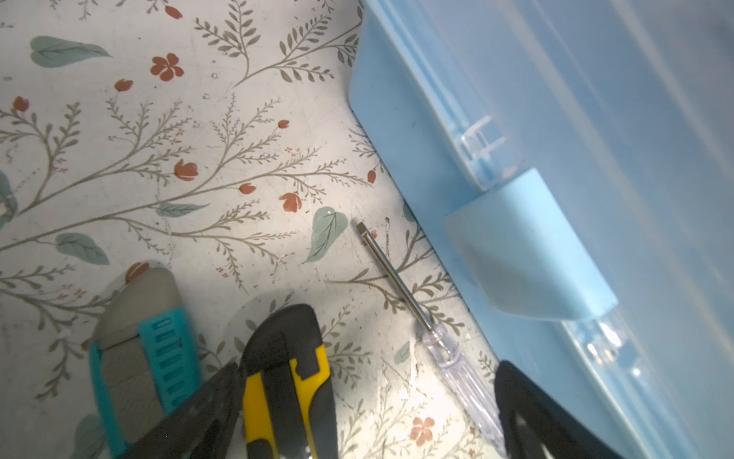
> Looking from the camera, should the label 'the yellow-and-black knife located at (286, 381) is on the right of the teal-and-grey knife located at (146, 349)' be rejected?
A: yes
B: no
B: no
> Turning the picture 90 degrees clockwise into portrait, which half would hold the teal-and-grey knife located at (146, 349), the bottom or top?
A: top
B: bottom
A: top
